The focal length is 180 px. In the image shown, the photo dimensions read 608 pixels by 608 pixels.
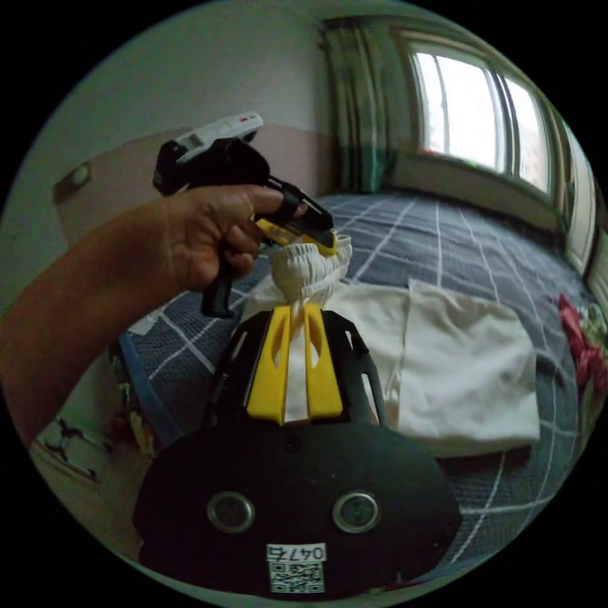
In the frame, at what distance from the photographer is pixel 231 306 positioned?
1.202 feet

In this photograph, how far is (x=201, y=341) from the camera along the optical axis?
30.0cm

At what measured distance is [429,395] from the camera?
0.574 ft

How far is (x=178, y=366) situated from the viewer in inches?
10.15

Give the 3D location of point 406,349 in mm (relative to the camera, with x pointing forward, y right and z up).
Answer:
(234, 152, -61)

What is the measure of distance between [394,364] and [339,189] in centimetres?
161.2

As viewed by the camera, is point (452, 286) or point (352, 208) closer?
point (452, 286)

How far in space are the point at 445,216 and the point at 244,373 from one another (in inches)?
47.64

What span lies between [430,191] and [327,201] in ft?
3.328

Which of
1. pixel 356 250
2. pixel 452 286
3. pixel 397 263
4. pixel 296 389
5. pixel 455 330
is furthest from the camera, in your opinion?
pixel 356 250

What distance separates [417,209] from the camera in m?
0.837

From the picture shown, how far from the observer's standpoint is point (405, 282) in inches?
14.16

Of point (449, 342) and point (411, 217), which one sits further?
point (411, 217)

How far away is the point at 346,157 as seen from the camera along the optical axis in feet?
3.679

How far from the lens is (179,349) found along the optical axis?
0.945ft

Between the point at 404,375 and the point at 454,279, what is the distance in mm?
327

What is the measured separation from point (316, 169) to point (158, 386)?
61.75 inches

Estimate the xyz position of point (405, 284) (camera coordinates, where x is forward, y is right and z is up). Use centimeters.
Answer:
(35.5, 22.2, 5.4)

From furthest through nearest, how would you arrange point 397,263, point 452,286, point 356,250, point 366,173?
1. point 366,173
2. point 356,250
3. point 397,263
4. point 452,286

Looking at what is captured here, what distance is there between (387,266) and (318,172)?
1240 mm

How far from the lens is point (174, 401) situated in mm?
209

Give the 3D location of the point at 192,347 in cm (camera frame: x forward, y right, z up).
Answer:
(29.0, -21.1, -7.3)

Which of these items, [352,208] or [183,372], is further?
[352,208]
